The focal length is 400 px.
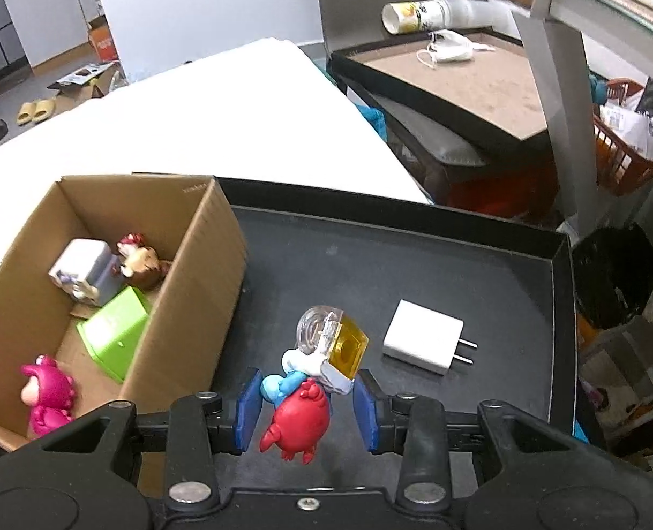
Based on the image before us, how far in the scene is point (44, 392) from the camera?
0.727 ft

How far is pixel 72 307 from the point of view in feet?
0.980

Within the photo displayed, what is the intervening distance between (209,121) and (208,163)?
0.312ft

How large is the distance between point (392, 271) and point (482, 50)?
2.080 feet

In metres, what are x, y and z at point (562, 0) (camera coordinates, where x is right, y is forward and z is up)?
(0.157, 0.185, 0.176)

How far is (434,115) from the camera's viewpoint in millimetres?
478

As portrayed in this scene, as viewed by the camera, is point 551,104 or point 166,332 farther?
point 551,104

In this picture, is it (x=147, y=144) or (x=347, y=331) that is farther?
(x=147, y=144)

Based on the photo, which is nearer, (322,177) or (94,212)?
(94,212)

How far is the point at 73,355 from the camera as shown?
10.91 inches

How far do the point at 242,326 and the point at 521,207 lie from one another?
561 millimetres

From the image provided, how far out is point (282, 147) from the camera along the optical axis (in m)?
0.434

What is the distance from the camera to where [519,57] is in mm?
663

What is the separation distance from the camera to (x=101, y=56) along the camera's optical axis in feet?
5.626

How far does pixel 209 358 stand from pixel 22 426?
0.589 ft

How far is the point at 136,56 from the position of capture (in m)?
1.331

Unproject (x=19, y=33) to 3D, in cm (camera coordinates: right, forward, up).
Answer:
(-201.2, 172.0, 158.6)

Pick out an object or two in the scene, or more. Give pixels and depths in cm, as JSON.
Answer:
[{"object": "white charger", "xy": [422, 343], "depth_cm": 25.7}, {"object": "black tray", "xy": [403, 271], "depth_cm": 31.4}, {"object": "cardboard box", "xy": [201, 271], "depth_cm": 23.1}, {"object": "orange basket", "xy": [633, 153], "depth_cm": 33.7}, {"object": "dark side table", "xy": [457, 73], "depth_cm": 59.4}, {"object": "green block", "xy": [118, 330], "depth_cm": 23.5}]
